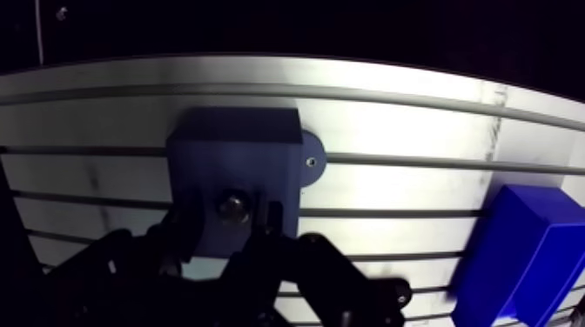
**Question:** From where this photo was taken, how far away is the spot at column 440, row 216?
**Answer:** 11.1 inches

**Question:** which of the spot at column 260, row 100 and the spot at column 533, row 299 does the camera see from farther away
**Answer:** the spot at column 533, row 299

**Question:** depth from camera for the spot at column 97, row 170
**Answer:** 10.0 inches

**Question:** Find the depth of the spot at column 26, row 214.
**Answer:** 10.9 inches

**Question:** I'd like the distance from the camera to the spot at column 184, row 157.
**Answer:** 6.9 inches

